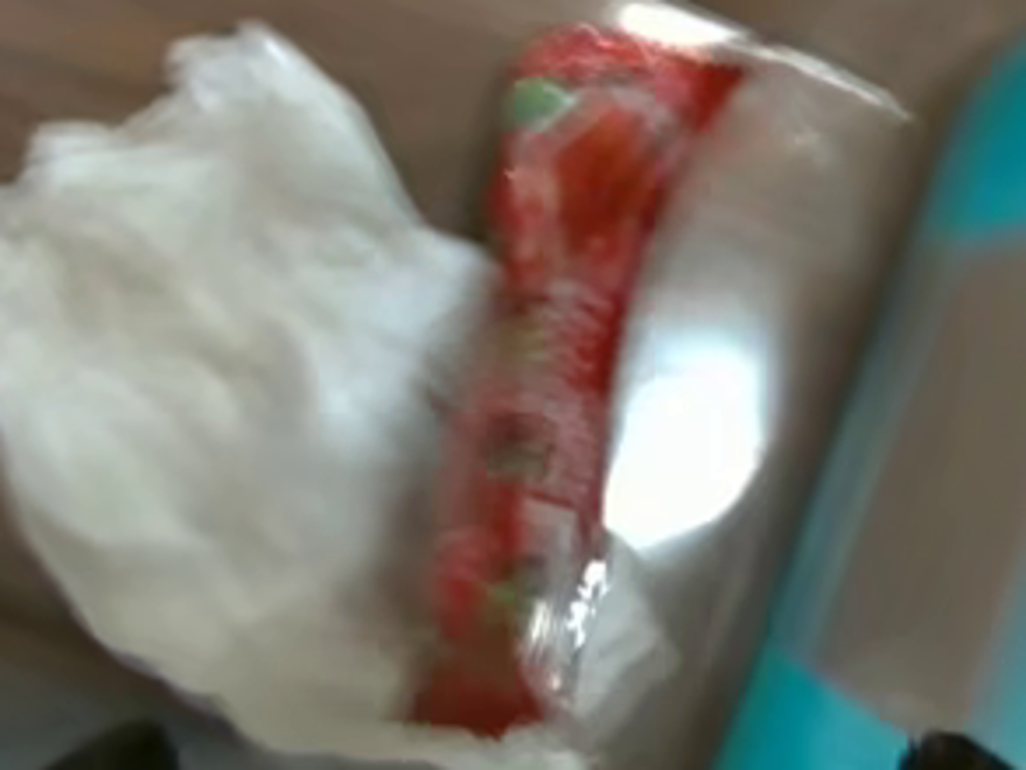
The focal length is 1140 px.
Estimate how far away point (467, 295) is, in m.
0.204
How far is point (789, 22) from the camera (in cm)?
22.9
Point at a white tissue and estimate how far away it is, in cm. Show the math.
Location: (197, 302)
Edges: (34, 546), (485, 292)
Apparent size = √((485 − 34)² + (546 − 292)²) = 518 px
True size ≈ 8.5 cm
Depth = focal length × true size / apparent size = 1140 × 8.5 / 518 = 18.7 cm
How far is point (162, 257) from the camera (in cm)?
18.3
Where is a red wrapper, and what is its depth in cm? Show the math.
Location: (618, 96)
Edges: (451, 727), (637, 41)
Apparent size = √((637 − 451)² + (727 − 41)²) = 711 px
True size ≈ 13.3 cm
Depth = focal length × true size / apparent size = 1140 × 13.3 / 711 = 21.3 cm
